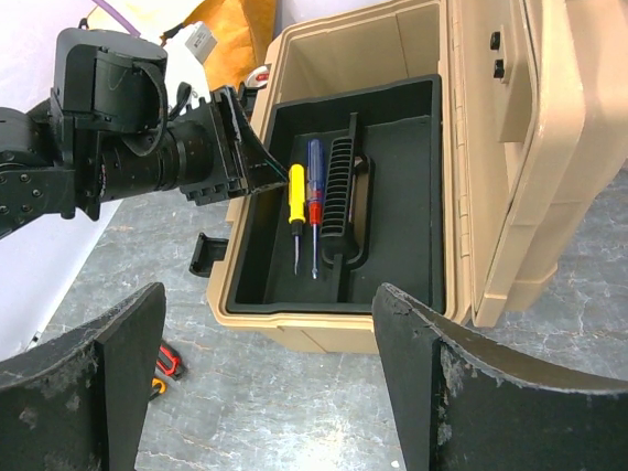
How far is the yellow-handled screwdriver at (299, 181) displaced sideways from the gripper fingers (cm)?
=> 3.7 centimeters right, more or less.
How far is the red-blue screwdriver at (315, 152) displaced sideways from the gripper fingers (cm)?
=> 5.8 centimeters right, more or less.
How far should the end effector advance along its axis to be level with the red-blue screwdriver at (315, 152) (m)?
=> Around 0.338 meters forward.
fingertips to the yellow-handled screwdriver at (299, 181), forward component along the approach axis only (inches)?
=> About 12.0 inches along the axis.
